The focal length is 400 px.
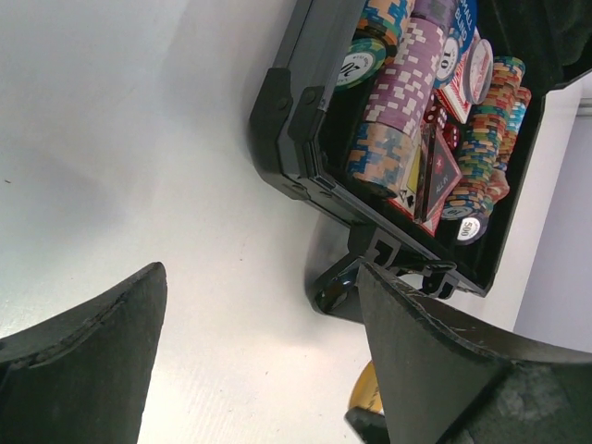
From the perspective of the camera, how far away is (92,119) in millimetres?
144

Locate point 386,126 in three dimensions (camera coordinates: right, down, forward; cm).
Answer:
(4.9, -5.3, 22.5)

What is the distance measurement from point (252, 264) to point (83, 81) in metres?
0.123

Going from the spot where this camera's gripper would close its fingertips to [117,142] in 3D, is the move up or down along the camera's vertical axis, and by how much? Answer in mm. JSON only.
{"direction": "up", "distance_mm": 50}

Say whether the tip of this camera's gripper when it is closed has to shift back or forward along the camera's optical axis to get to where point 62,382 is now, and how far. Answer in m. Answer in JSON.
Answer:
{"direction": "back", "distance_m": 0.079}

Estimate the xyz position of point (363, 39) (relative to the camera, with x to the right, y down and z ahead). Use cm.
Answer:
(3.3, -8.9, 19.7)

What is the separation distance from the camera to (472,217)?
0.388 m

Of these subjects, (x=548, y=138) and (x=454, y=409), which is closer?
(x=454, y=409)

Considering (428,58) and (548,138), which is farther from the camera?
(548,138)

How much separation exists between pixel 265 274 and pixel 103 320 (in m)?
0.146

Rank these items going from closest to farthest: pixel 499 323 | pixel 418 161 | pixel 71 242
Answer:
1. pixel 71 242
2. pixel 418 161
3. pixel 499 323

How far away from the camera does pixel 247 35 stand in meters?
0.191

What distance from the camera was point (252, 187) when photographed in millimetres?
211

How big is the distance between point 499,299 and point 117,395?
651mm

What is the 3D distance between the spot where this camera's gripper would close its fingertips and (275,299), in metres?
0.097

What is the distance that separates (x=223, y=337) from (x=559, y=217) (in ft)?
2.667

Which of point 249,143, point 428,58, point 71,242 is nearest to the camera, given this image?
point 71,242

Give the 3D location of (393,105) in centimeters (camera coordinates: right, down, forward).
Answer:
(5.4, -6.5, 22.7)

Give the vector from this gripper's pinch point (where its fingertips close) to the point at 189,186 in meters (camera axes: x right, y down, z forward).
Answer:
(-0.037, -0.035, 0.033)

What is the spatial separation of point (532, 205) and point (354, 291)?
555 millimetres

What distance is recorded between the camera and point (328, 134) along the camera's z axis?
0.227 m

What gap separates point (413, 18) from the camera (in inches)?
9.17

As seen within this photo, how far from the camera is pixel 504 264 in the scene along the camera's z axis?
24.44 inches

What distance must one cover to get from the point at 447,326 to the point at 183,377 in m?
0.155

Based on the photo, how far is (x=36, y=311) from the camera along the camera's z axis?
14.1 cm

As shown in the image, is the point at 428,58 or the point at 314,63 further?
the point at 428,58

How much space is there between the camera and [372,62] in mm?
213
